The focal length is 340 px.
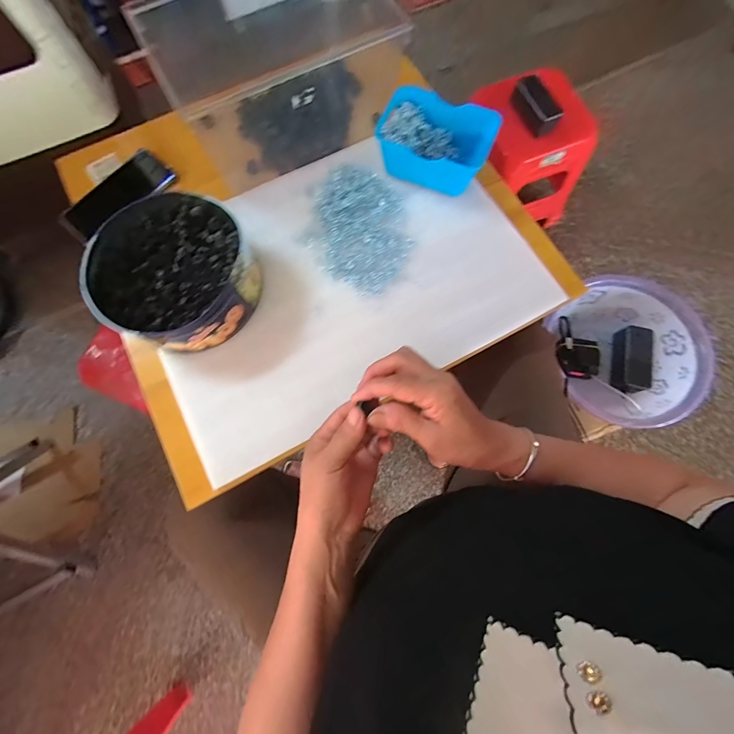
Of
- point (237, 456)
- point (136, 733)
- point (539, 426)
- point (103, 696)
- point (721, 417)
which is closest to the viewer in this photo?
point (237, 456)

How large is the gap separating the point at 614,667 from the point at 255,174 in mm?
643

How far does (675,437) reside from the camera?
90.5 cm

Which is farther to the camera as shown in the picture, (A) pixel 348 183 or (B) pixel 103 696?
(B) pixel 103 696

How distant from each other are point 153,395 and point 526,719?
0.474m

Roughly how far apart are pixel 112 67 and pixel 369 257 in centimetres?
83.6

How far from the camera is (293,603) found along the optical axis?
29.0 cm

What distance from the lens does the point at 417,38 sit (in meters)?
1.274

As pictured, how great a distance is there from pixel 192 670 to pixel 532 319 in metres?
1.056

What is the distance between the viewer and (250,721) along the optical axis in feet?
0.921

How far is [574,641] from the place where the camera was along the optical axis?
0.577 ft

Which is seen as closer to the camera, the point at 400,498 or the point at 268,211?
the point at 268,211

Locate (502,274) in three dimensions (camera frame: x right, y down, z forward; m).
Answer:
(0.187, -0.128, 0.473)

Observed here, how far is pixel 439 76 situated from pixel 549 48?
68.9cm

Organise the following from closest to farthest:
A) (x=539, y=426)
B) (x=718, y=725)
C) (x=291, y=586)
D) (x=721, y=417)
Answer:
(x=718, y=725)
(x=291, y=586)
(x=539, y=426)
(x=721, y=417)

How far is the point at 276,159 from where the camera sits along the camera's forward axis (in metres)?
0.535

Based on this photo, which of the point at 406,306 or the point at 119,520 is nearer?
the point at 406,306

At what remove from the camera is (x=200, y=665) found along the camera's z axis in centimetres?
79.9

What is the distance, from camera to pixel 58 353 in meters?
1.022

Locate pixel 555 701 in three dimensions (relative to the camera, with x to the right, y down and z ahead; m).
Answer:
(0.087, 0.154, 0.158)

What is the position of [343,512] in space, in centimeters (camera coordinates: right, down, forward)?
(-2.0, 12.4, 29.2)

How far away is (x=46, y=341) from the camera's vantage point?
3.413 ft

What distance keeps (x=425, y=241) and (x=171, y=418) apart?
1.386 feet
